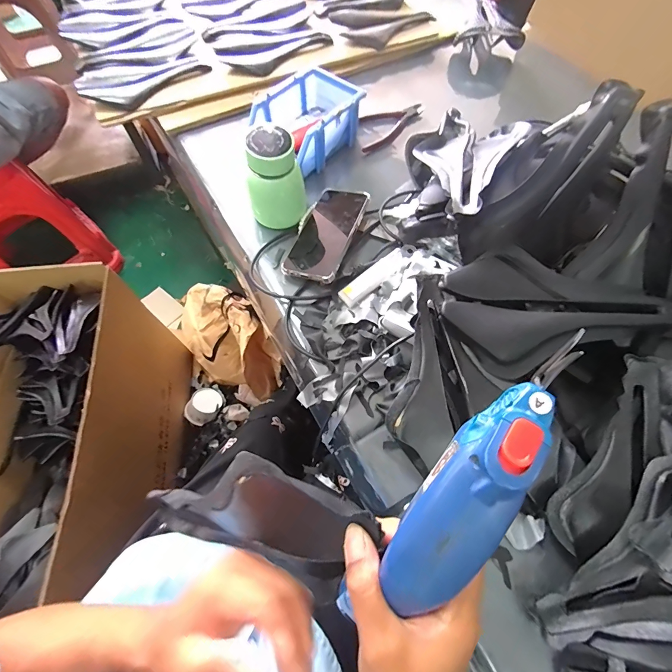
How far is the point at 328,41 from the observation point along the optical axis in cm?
70.5

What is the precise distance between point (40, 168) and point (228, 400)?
139.6 centimetres

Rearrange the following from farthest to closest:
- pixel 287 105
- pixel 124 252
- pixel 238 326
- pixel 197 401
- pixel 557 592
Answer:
pixel 124 252
pixel 197 401
pixel 238 326
pixel 287 105
pixel 557 592

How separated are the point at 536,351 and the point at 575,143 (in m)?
0.214

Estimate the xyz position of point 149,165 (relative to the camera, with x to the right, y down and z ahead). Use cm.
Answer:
(-93.0, -85.3, 170.3)

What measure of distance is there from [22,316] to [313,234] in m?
0.700

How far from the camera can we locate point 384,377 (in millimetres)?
413

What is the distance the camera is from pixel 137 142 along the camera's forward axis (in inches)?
63.63

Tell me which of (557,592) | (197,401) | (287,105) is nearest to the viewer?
(557,592)

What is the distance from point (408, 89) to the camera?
721 millimetres

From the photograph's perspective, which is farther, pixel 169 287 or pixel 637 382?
pixel 169 287

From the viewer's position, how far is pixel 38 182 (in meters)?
1.282

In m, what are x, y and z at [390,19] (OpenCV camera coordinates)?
(0.122, -0.702, 0.755)

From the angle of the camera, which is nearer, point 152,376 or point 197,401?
point 152,376

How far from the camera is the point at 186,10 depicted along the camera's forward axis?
750 mm

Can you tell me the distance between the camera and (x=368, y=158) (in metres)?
0.601

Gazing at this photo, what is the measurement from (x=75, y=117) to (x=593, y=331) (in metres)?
2.456

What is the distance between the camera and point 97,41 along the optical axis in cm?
69.3

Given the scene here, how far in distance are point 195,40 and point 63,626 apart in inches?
36.64

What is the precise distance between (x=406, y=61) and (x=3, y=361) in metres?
1.183

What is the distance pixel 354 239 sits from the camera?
0.507m

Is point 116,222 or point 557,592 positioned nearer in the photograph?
point 557,592

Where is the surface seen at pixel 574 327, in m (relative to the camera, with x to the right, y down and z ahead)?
(0.248, -0.009, 0.354)
